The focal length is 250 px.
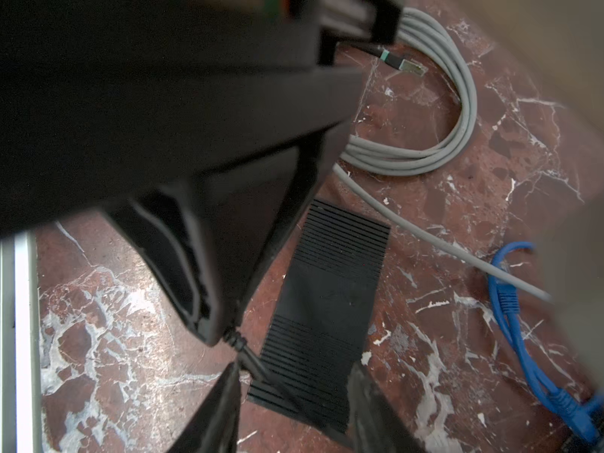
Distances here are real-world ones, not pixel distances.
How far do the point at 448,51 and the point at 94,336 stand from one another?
0.418m

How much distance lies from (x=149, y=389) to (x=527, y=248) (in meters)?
0.328

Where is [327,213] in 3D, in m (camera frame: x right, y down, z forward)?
(0.019, -0.009, 0.199)

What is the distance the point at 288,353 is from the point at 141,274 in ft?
0.415

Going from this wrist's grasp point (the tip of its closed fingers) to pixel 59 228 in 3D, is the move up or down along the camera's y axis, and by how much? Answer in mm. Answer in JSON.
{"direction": "up", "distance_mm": 50}

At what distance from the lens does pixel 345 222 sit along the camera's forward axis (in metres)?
0.200

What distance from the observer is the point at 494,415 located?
0.644ft

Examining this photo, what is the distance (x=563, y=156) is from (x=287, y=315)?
1.105 ft

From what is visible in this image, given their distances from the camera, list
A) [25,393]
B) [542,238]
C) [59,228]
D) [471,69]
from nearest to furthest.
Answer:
[25,393] < [59,228] < [542,238] < [471,69]

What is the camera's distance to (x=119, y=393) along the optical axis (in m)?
0.168

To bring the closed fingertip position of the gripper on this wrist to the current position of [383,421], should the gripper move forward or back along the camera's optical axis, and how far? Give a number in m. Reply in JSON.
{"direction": "back", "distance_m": 0.028}

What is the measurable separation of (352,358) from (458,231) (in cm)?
15.3

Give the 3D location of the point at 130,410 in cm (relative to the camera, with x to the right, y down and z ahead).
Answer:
(-11.5, 11.6, 16.6)

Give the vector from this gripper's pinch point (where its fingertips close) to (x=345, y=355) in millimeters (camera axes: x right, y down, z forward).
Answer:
(33, 29, 76)

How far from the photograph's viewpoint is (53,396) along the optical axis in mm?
163

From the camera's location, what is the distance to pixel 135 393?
170 millimetres

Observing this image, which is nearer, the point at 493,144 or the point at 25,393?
the point at 25,393

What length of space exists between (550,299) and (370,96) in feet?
0.798

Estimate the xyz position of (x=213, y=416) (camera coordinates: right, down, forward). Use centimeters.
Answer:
(-2.4, 4.8, 6.7)

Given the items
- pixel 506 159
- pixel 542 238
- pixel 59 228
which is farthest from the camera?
pixel 506 159

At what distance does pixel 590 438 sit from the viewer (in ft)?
0.601

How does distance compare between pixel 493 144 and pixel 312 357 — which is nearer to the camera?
pixel 312 357

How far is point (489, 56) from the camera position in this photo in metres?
0.322

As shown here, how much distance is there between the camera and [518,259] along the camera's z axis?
240 mm

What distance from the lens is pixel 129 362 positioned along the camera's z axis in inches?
6.87

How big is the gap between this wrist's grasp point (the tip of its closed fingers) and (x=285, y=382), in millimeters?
78
